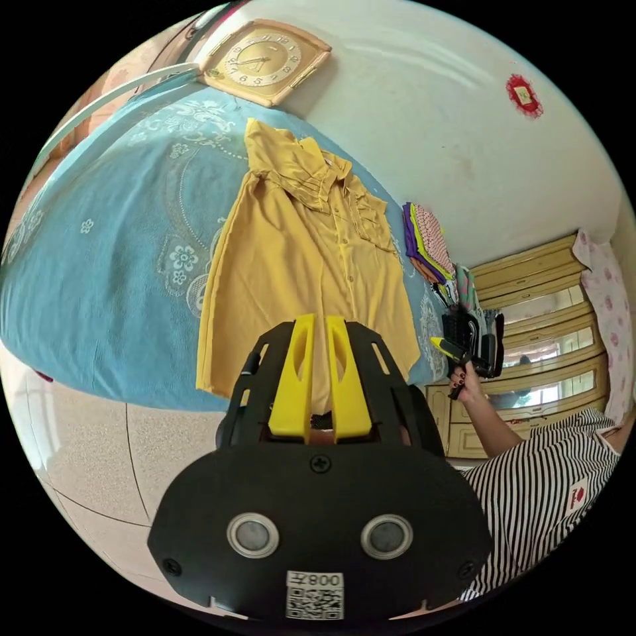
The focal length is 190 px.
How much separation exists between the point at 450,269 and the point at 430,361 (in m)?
0.562

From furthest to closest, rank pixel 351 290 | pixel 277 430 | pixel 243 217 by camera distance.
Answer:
pixel 351 290
pixel 243 217
pixel 277 430

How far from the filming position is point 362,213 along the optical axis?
1.871 feet

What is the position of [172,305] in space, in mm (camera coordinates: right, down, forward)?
(-190, -21, 190)

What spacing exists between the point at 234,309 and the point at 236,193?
0.753 ft

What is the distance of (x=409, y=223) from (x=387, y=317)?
0.662 metres

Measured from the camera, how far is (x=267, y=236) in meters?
0.298

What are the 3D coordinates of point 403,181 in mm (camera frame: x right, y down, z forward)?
(467, -801, 817)

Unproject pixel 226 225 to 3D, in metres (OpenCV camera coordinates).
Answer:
(-0.150, -0.152, 0.247)

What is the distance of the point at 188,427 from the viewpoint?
22.57 inches

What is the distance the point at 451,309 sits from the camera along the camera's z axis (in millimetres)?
1222

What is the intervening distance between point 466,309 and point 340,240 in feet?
4.188

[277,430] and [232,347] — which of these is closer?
[277,430]

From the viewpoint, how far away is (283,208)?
0.327 m

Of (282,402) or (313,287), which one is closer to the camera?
(282,402)

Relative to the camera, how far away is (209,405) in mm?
211

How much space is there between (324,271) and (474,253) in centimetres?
181.6

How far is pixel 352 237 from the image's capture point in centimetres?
49.5

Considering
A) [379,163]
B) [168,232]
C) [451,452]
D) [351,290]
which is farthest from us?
[451,452]

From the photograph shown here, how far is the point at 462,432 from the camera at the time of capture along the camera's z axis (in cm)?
129.7

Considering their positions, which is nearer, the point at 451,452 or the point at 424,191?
the point at 424,191

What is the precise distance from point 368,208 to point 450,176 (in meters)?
0.710

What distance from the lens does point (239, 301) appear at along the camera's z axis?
0.838 feet
